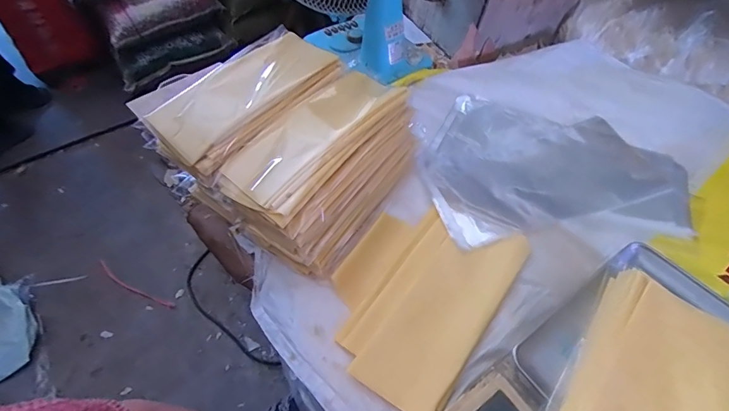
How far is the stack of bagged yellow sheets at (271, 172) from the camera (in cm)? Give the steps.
Opposite edges: (188, 211), (408, 95)
Physical span: about 38.1 cm
Span in the image = sqrt((408 - 188)^2 + (211 - 95)^2) = 249 px
Focal length: about 390 px
Distance = focal length * physical span / span in the image = 390 * 38.1 / 249 = 59.7 cm
